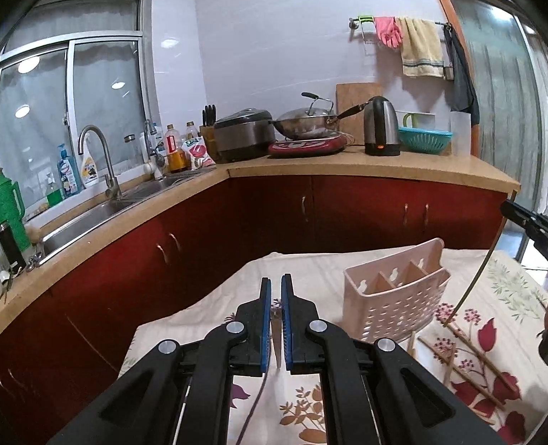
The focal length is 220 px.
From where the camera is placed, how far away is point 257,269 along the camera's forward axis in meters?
0.577

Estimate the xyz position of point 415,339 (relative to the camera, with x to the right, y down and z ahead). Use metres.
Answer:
(0.243, 0.199, 0.277)

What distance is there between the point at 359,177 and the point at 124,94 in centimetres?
145.9

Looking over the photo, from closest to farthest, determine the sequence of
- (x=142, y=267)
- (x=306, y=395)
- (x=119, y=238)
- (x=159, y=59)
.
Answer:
(x=306, y=395) → (x=119, y=238) → (x=142, y=267) → (x=159, y=59)

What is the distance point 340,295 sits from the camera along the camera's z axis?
42.8cm

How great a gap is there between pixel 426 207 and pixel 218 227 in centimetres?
77.3

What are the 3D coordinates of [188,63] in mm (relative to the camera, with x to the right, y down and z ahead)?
(-617, -1164, 1192)

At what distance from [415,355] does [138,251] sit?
707mm

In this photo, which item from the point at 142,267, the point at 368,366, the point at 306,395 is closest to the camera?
the point at 368,366

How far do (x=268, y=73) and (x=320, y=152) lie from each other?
77.0 cm

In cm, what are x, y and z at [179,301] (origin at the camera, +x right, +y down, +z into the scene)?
(-33.3, 27.8, 68.7)

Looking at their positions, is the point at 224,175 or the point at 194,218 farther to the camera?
the point at 224,175

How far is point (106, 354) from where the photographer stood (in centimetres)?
42.2

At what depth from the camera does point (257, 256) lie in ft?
3.404

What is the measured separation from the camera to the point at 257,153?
38.72 inches

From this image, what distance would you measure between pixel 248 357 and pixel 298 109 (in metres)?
0.953

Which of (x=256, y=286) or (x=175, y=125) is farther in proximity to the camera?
(x=175, y=125)

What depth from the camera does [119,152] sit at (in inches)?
40.90

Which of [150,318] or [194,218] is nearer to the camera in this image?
[150,318]

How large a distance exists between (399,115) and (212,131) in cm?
95.5

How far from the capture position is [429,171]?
1.725 feet

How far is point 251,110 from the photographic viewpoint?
40.25 inches

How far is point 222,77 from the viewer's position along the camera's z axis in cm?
128.1
